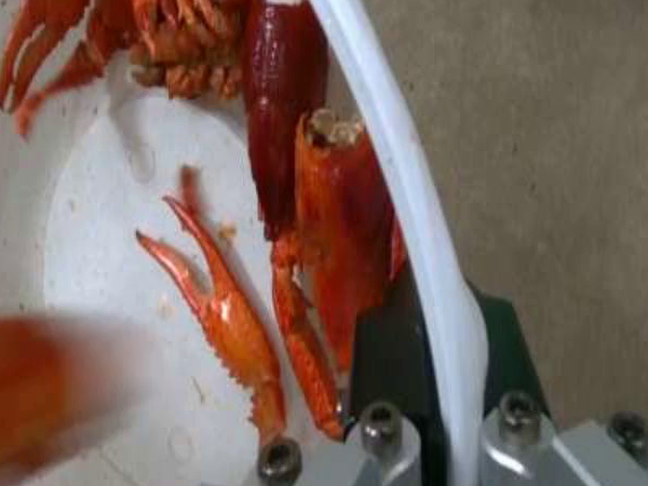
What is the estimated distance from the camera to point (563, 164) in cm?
68.5

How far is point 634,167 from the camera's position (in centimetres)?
63.9

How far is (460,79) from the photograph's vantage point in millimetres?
753

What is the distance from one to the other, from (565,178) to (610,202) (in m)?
0.062

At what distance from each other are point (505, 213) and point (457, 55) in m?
0.187

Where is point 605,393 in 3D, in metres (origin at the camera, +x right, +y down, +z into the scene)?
(0.378, 0.152, 0.669)

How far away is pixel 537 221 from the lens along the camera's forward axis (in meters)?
0.707

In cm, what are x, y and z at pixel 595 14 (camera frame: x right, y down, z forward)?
(35.5, -22.4, 65.4)

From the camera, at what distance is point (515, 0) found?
2.315 ft

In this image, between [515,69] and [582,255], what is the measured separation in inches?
8.39

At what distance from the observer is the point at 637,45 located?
24.84 inches

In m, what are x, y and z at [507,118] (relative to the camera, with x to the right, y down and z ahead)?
(0.259, -0.132, 0.722)

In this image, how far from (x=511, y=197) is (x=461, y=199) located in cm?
7.2

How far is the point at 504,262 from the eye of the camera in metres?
0.733

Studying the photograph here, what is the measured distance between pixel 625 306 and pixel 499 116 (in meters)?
0.257

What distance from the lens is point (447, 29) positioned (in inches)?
29.86

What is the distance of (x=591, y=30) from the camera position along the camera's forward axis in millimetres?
659
